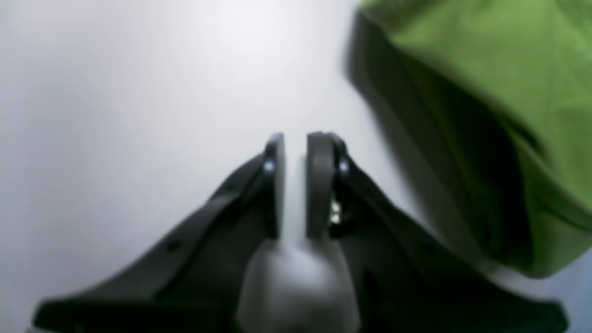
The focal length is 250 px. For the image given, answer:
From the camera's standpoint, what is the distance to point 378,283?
72mm

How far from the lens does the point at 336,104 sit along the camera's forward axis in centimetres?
12.1

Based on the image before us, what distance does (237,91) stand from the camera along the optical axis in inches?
4.54

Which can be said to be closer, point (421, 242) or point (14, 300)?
point (421, 242)

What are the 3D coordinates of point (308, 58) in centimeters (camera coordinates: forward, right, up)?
(11.7, 0.3, 5.2)

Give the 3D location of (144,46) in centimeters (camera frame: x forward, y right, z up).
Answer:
(10.7, -6.7, 5.3)

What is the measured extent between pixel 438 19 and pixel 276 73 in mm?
73

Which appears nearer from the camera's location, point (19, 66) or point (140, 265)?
point (140, 265)

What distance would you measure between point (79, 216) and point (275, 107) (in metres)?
0.104

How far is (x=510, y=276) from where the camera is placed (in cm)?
14.0

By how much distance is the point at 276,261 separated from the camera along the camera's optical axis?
0.409 ft

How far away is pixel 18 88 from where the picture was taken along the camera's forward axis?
0.104 m

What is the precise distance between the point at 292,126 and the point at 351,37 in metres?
0.051

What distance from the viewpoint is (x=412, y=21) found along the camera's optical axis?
0.107 meters

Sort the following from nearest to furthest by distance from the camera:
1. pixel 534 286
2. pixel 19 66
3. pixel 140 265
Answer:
1. pixel 140 265
2. pixel 19 66
3. pixel 534 286

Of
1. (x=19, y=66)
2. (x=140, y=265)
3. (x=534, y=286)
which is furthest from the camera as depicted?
(x=534, y=286)

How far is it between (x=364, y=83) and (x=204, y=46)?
0.075 m

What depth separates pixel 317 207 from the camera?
0.311 ft

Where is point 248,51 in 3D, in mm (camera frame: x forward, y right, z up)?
(113, -24, 53)

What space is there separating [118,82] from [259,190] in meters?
0.081

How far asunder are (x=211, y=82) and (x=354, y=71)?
6.6 cm

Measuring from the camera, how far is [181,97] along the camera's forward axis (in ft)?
0.368

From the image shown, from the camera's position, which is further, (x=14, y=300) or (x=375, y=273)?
(x=14, y=300)
